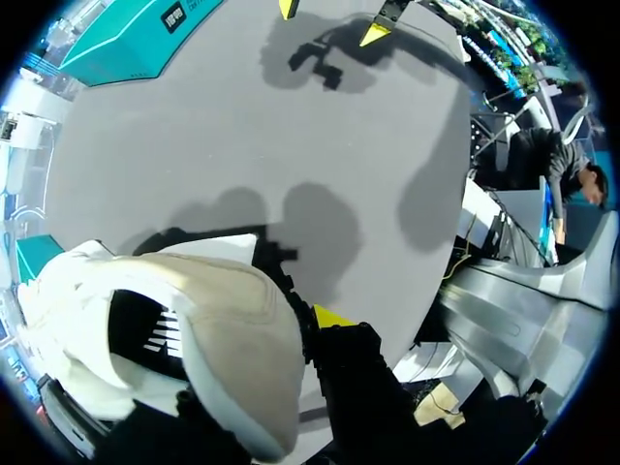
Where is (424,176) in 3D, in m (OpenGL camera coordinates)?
(0.200, 0.090, -0.285)

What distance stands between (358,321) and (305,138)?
0.943 feet

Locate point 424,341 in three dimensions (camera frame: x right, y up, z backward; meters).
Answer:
(0.453, -0.408, -0.582)

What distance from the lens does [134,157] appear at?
0.233 m

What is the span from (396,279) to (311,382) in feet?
0.795

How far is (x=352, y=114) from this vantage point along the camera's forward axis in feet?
0.866

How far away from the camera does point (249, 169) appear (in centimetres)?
25.9

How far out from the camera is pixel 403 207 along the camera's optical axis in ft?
0.939

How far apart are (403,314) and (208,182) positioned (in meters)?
0.374

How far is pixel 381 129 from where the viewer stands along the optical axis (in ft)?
0.887

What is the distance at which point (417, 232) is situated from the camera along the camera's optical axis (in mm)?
293

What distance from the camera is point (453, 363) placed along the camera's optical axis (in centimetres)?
62.4

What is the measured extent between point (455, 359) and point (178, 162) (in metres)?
1.212

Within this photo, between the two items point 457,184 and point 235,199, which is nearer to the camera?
point 235,199

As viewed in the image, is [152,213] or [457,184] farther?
[457,184]

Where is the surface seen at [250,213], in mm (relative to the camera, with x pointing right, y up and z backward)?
(-69, 24, -265)

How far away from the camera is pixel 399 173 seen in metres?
0.280

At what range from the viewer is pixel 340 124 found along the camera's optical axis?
0.264 m

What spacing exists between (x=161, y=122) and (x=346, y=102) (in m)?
0.292

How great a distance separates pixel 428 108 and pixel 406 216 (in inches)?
8.45

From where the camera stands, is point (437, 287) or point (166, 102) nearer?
point (166, 102)
